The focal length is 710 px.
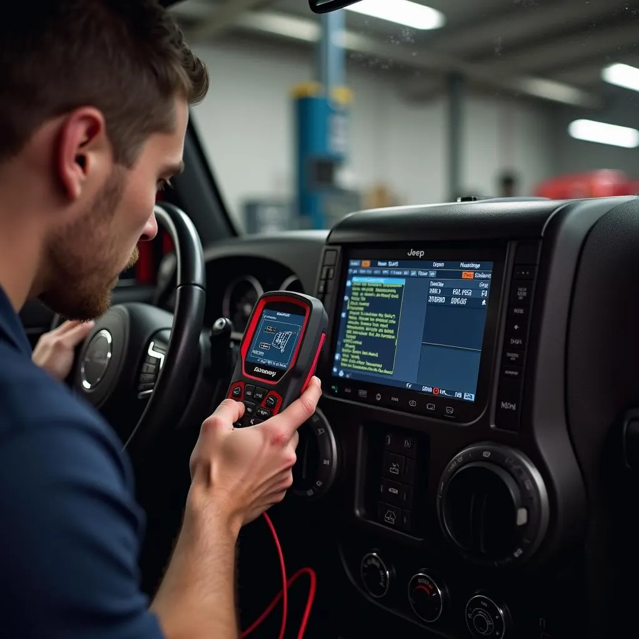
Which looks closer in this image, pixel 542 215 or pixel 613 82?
pixel 542 215

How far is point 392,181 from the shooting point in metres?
10.2

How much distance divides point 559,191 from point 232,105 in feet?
13.7

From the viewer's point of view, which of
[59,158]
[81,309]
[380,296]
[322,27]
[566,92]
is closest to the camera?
[59,158]

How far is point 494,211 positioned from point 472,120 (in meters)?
10.4

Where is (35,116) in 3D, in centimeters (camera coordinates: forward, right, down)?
(70, -28, -20)

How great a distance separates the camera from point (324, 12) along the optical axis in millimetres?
1315

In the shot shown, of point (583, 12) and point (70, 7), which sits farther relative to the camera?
point (583, 12)

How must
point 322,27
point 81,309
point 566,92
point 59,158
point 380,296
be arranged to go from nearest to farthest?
point 59,158, point 81,309, point 380,296, point 566,92, point 322,27

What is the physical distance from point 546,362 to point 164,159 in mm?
538

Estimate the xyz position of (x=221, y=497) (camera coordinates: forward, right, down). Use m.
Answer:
(0.88, -0.12, 0.22)

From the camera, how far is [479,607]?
98 cm

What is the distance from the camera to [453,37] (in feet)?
7.26

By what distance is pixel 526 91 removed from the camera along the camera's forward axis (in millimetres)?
2537

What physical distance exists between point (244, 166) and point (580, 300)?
824 centimetres

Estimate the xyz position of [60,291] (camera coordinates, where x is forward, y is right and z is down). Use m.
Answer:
(0.83, -0.30, -0.03)

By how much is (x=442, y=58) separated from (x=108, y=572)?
6.01 metres

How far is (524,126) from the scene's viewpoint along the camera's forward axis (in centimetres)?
1135

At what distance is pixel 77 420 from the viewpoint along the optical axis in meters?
0.58

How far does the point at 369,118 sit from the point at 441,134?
1.42 meters

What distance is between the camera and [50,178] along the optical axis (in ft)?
2.33

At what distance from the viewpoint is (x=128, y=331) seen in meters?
1.37
